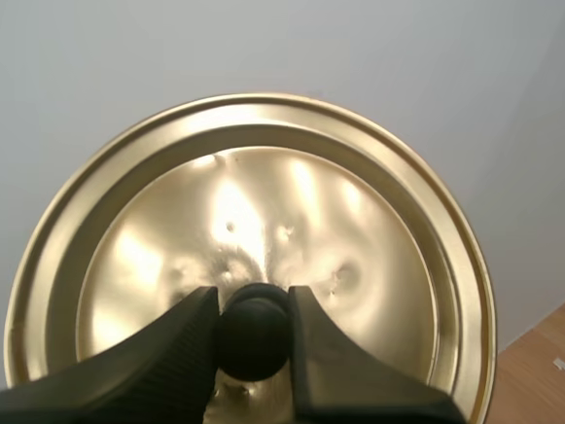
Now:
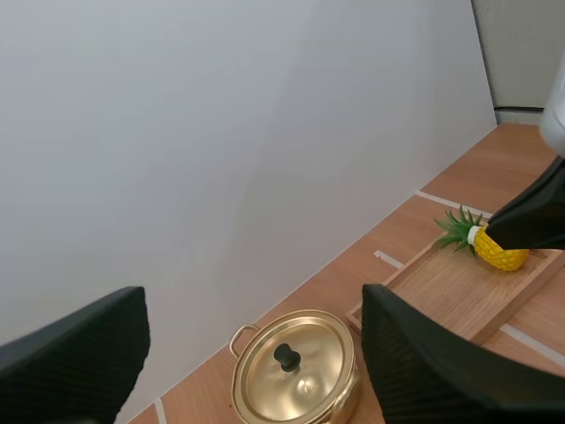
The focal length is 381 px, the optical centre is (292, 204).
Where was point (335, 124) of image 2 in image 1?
[524, 214]
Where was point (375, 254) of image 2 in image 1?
[556, 364]
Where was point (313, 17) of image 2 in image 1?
[523, 92]
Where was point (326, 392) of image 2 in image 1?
out of view
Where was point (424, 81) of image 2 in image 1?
out of view
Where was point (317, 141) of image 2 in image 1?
[500, 236]
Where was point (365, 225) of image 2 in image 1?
[534, 316]
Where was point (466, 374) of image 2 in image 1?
on the gripper
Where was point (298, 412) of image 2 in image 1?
out of view
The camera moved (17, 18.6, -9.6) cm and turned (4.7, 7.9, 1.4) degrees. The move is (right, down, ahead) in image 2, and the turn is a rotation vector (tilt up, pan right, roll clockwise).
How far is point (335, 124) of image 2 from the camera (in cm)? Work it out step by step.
Match in image 1: (524, 214)
Lens distortion: small
With the camera's turn undone = (524, 214) rotated by (-4.7, -7.9, -1.4) degrees = (459, 239)
Shift in x = 459 - 335 = 124 px
Pixels from centre = 459 - 292 = 167 px
Depth = (focal length · move right - pixels from centre · move ahead) / shift = (381 · 17 - 167 · (-9.6)) / 124 = (6477 - (-1603.2)) / 124 = 8080.2 / 124 = 65.2 cm
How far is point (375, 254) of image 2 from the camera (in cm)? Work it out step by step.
Match in image 1: (556, 364)
Lens distortion: small
With the camera's turn undone = (556, 364) rotated by (-4.7, -7.9, -1.4) degrees = (496, 381)
Shift in y = 381 - 254 = 127 px
Pixels from centre = 381 - 204 = 177 px
Depth = (focal length · move down - pixels from centre · move ahead) / shift = (381 · 18.6 - 177 · (-9.6)) / 127 = (7086.6 - (-1699.2)) / 127 = 8785.8 / 127 = 69.2 cm
